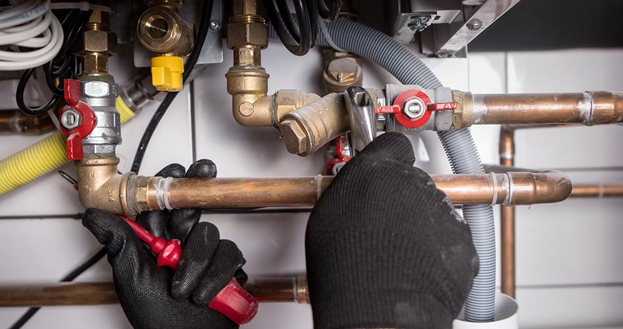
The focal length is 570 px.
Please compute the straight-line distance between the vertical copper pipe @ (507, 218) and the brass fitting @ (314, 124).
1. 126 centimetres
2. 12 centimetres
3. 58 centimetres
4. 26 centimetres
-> 4
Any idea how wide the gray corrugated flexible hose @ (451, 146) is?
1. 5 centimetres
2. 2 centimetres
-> 2
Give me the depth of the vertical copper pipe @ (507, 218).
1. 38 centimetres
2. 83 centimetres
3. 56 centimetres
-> 3
